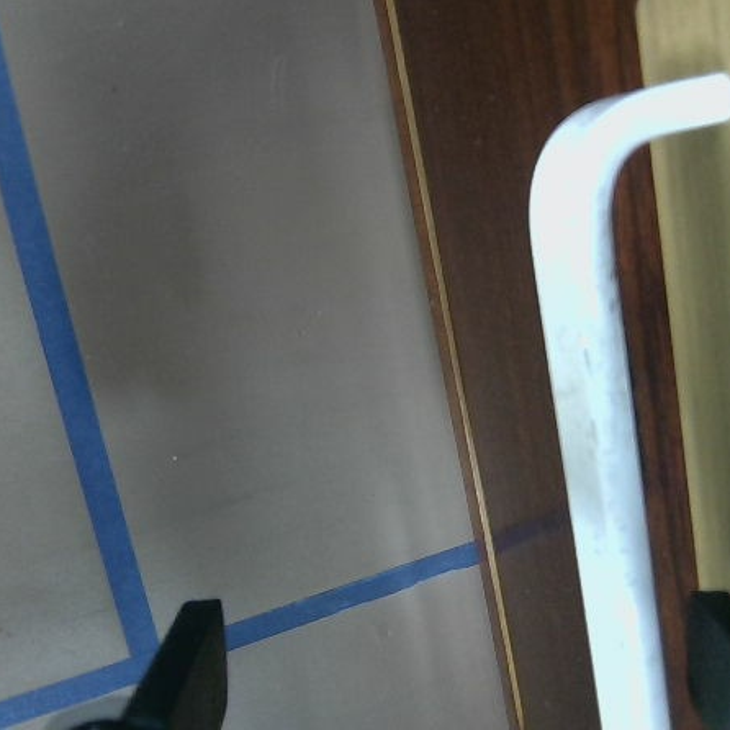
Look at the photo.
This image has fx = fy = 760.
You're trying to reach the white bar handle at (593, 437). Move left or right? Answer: Right, no doubt.
